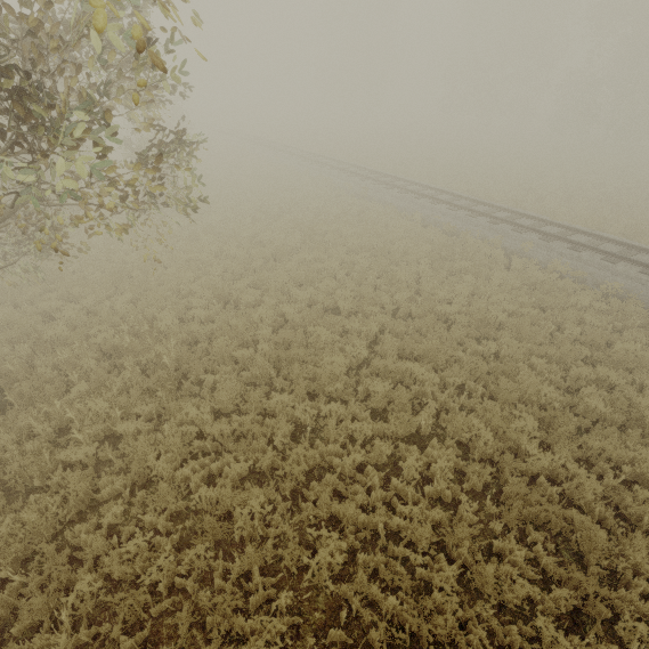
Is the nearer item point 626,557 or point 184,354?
point 626,557

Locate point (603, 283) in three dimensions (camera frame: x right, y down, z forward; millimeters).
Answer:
(9525, -1397, 12908)

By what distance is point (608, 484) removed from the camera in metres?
6.87

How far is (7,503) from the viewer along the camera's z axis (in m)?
6.21

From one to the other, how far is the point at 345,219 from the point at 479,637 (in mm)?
16555

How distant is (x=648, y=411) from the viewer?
7.79 m

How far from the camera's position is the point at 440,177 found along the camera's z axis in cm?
2624

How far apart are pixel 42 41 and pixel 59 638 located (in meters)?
7.32

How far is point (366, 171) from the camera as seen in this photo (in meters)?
26.2

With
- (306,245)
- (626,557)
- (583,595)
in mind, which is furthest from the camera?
(306,245)

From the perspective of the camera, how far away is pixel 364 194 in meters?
21.4

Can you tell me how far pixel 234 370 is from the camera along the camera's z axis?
9.22 meters

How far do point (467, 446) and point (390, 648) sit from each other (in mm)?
3892

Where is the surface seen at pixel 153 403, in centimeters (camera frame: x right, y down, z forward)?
(-373, 171, 776)

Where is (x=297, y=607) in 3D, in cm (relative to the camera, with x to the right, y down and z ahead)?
(-40, 406, 517)

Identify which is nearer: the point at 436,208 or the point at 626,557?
the point at 626,557

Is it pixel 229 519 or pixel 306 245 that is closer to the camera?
pixel 229 519

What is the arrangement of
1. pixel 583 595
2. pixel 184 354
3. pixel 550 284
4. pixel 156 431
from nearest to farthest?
1. pixel 583 595
2. pixel 156 431
3. pixel 184 354
4. pixel 550 284

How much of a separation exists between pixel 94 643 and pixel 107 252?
12668 millimetres

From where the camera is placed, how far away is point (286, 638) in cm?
472

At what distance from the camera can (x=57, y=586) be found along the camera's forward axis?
4941mm
